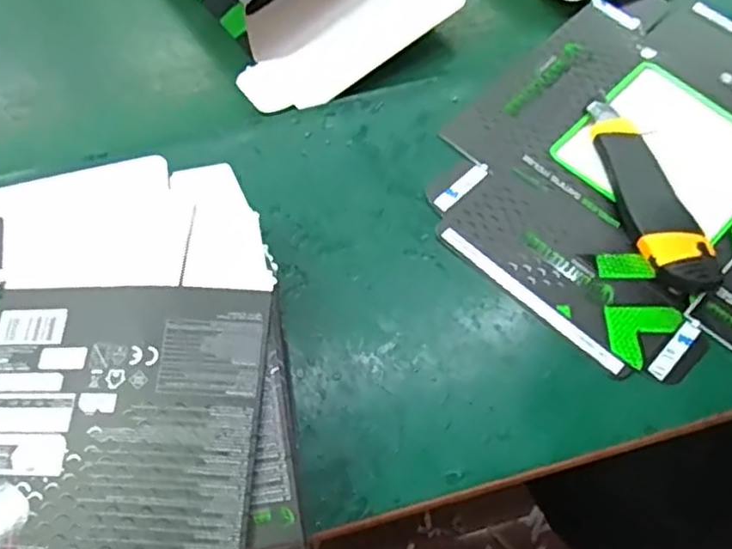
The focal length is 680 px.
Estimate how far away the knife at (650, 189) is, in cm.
46.1
